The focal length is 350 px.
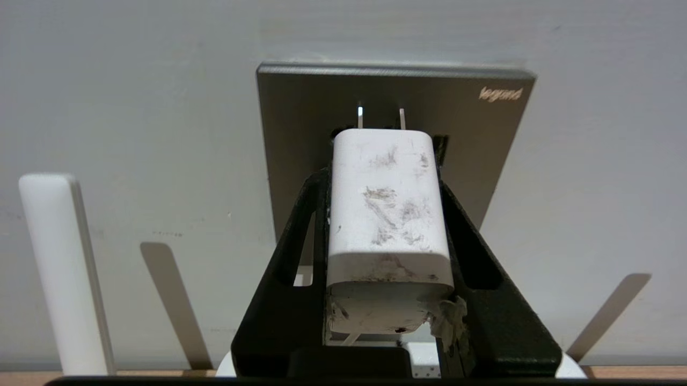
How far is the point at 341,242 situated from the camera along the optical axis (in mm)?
87

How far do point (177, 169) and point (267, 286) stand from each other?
0.09 meters

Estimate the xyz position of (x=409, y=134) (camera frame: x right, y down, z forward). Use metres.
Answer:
(0.020, -0.020, 0.109)

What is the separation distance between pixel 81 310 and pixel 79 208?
0.110 feet

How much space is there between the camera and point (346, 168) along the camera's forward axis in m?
0.10

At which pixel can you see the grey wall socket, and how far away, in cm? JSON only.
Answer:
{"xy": [301, 134], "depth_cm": 12.3}

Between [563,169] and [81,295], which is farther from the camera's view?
[563,169]

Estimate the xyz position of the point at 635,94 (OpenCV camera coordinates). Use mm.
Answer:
(105, -38, 125)

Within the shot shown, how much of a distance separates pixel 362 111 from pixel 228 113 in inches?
1.98

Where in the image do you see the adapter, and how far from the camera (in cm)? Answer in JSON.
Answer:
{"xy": [387, 204], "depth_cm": 9.3}

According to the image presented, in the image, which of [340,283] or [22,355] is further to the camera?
[22,355]

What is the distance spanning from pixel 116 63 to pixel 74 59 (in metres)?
0.01

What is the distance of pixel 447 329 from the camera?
0.279 ft

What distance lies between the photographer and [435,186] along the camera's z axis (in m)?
0.10

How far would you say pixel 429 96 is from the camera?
0.12 m

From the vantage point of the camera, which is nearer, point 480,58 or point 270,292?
point 270,292

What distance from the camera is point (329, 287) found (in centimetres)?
8.6

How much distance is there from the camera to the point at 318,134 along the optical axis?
12.4 cm

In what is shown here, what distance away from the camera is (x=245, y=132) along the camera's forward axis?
0.13 meters
